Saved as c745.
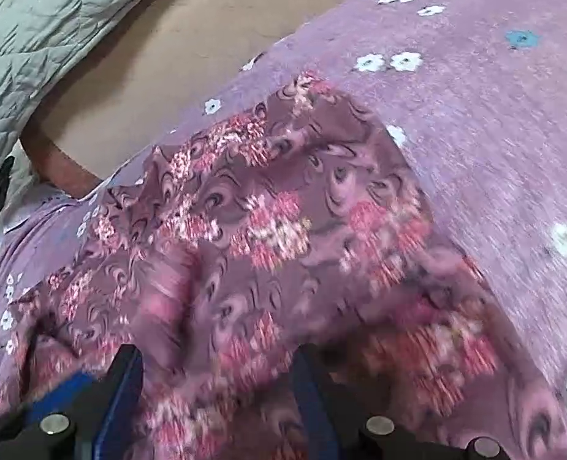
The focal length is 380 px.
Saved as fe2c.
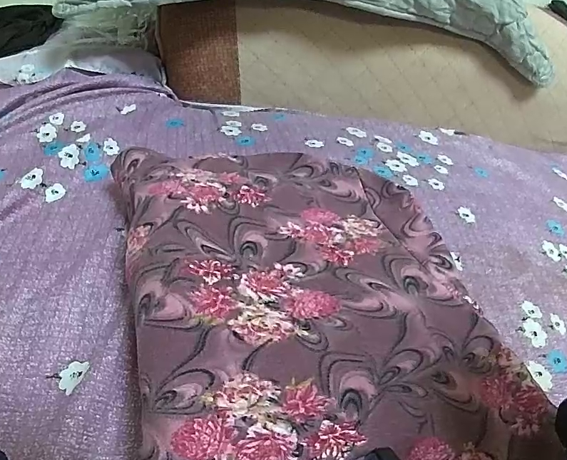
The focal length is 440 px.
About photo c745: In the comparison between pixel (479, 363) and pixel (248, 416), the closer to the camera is pixel (479, 363).
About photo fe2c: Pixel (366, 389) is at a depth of 19.4 cm.
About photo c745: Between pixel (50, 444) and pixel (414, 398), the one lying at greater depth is pixel (414, 398).
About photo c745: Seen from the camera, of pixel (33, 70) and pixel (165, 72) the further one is pixel (165, 72).
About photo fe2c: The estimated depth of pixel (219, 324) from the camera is 20.8 cm.
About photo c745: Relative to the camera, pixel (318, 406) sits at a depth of 8.8 cm.
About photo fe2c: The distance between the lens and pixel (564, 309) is 33.6 cm.
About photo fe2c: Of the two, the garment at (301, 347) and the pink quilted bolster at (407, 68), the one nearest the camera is the garment.
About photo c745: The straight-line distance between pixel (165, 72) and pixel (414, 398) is 44.2 cm.
